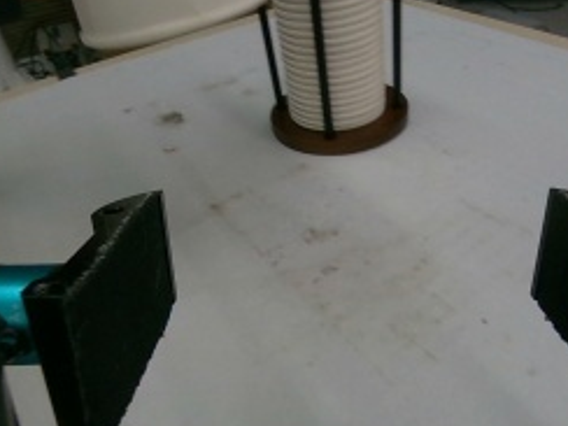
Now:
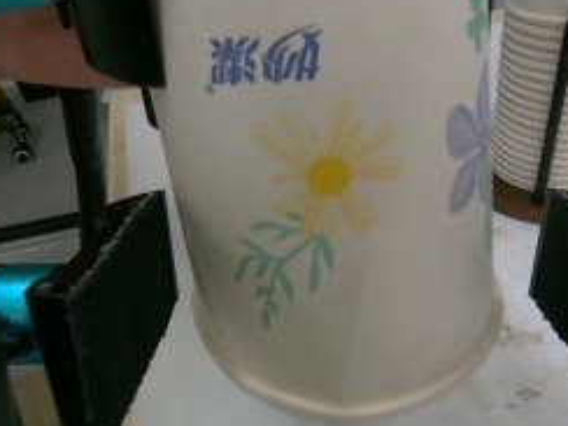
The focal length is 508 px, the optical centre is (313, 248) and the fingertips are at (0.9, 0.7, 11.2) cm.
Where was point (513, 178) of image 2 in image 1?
[305, 121]
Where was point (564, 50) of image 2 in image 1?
[313, 9]
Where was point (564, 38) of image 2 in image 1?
[311, 0]
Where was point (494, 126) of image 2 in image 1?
[285, 83]
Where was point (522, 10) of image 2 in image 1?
out of view
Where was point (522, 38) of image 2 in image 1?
[284, 5]
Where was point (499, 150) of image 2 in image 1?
[291, 100]
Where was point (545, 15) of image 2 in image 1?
out of view
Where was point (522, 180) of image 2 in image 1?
[312, 122]
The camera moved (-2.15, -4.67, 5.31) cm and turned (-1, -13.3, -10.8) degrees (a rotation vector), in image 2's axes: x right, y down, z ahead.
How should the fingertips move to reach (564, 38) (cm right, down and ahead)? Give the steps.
Same point in image 1: (311, 0)
Lens distortion: small
Without the rotation = (311, 0) rotated by (1, 13.3, 10.8) degrees = (481, -5)
Shift in x = 481 - 564 = -83 px
Pixels from centre = 481 - 313 = 168 px
Depth = (focal length * move right - pixels from centre * move ahead) / shift = (508 * (-2.15) - 168 * 5.31) / (-83) = (-1092.2 - 892.08) / (-83) = -1984.28 / (-83) = 23.9 cm
Right of the camera ≈ 11.9 cm
Down from the camera ≈ -10.0 cm
From the fingertips = (right, down, depth) - fingertips = (11.9, -10.0, 23.9) - (0.9, 0.7, 11.2) = (11.0, -10.7, 12.7) cm
Would closing now pinch that exact spot? no
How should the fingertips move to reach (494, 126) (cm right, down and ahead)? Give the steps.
Same point in image 1: (285, 83)
Lens distortion: small
Without the rotation = (285, 83) rotated by (1, 13.3, 10.8) degrees = (437, 78)
Shift in x = 437 - 494 = -57 px
Pixels from centre = 437 - 313 = 124 px
Depth = (focal length * move right - pixels from centre * move ahead) / shift = (508 * (-2.15) - 124 * 5.31) / (-57) = (-1092.2 - 658.44) / (-57) = -1750.64 / (-57) = 30.7 cm
Right of the camera = (x - centre x) * depth / focal length = (494 - 313) * 30.7 / 508 = 10.9 cm
Down from the camera = (y - centre y) * depth / focal length = (126 - 248) * 30.7 / 508 = -7.4 cm
From the fingertips = (right, down, depth) - fingertips = (10.9, -7.4, 30.7) - (0.9, 0.7, 11.2) = (10.0, -8.1, 19.5) cm
Would closing now pinch that exact spot? no
